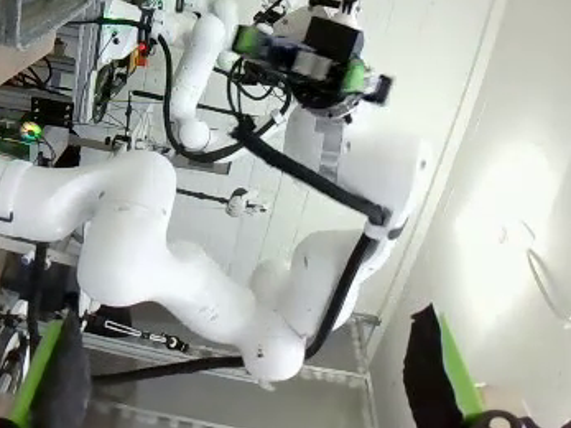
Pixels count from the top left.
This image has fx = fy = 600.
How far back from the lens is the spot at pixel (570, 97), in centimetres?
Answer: 252.7 cm
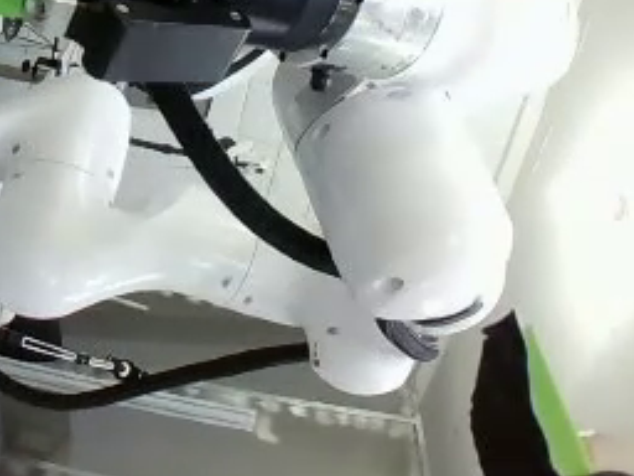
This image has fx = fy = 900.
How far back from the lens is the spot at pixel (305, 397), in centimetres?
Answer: 416.5 cm
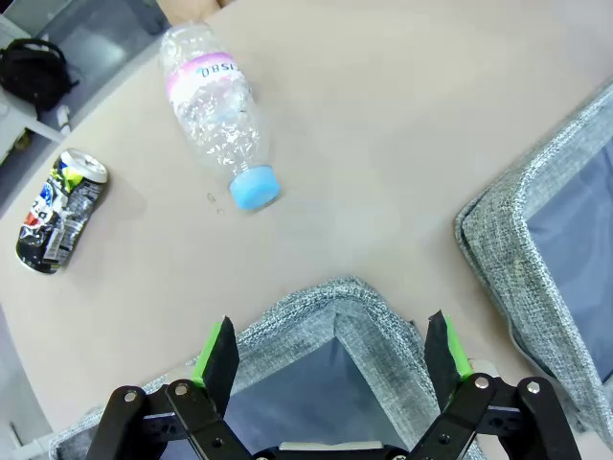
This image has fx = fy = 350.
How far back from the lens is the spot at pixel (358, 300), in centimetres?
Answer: 16.0 cm
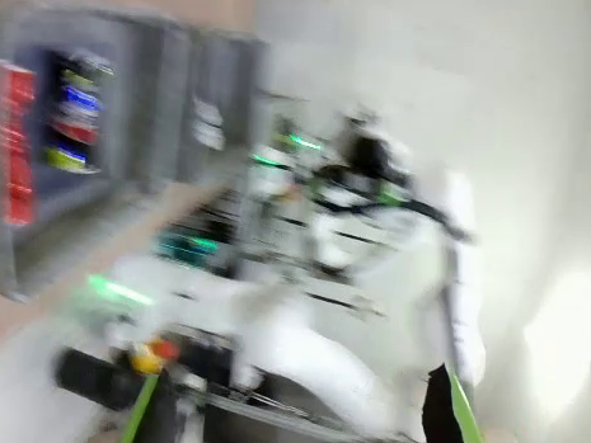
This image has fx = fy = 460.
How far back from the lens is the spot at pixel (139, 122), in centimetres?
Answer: 51.7 cm
